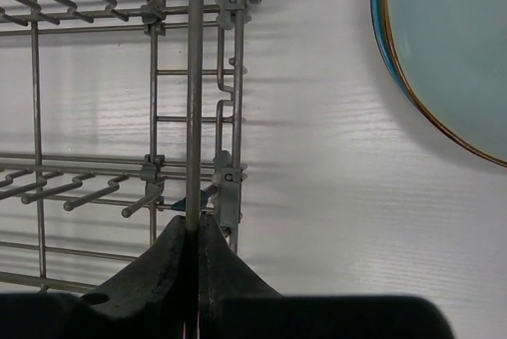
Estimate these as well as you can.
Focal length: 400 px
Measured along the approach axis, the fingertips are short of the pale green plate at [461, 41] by 11.9 centimetres.
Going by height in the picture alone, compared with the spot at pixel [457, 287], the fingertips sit higher.
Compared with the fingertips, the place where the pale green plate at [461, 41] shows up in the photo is higher.
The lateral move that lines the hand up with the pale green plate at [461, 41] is 15.0 centimetres right.
